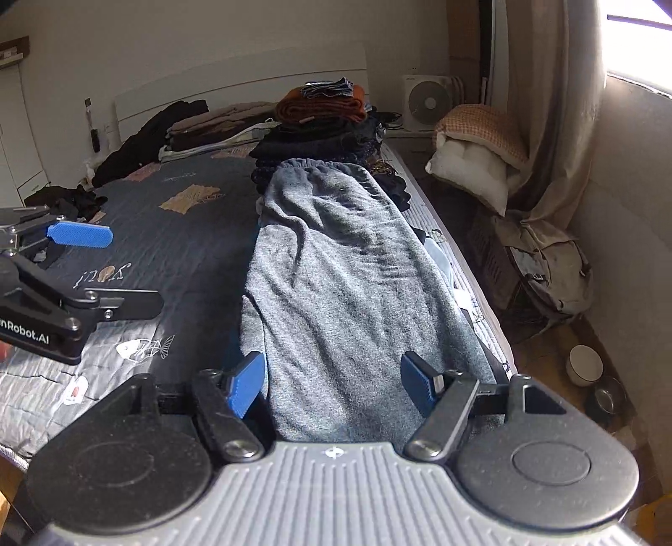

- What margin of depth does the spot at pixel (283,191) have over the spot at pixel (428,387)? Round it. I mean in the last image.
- about 14 in
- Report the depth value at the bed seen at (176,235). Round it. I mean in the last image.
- about 30 in
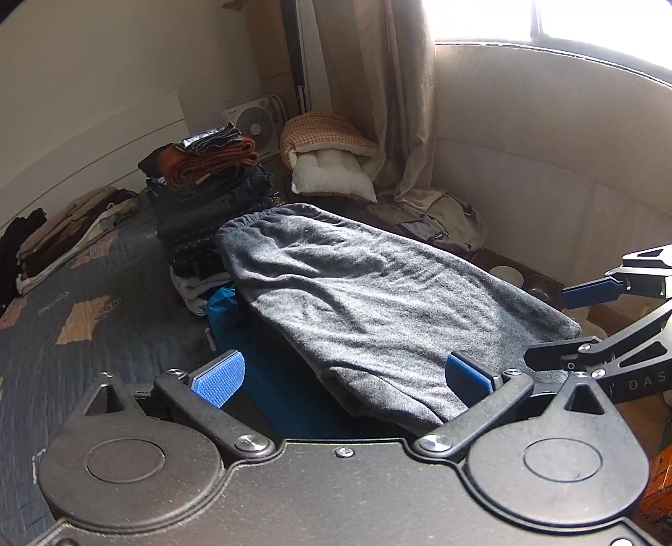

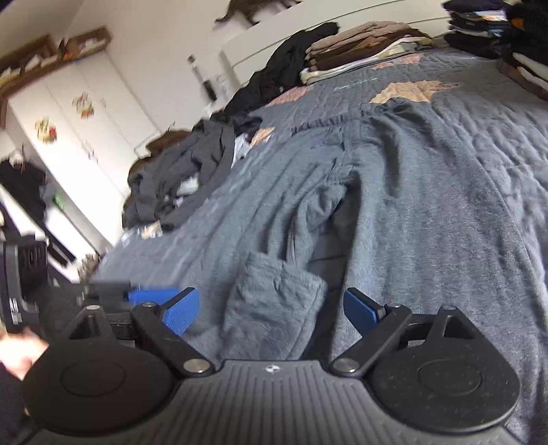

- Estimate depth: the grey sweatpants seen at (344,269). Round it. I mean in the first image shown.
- about 14 in
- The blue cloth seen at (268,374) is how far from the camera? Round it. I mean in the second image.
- about 16 in
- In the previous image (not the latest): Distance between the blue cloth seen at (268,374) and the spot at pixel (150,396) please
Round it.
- about 14 in
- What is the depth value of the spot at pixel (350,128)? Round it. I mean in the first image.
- about 24 in
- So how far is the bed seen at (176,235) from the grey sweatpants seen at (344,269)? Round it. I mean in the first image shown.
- about 23 in
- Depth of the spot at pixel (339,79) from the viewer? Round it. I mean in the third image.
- about 37 in
